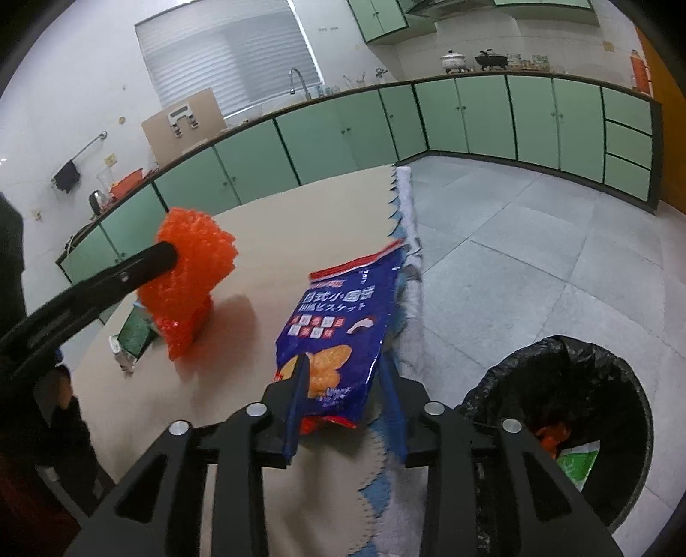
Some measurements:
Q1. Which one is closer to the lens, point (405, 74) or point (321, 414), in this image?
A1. point (321, 414)

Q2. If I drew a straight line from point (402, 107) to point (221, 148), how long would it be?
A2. approximately 5.1ft

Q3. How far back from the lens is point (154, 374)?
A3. approximately 0.7ft

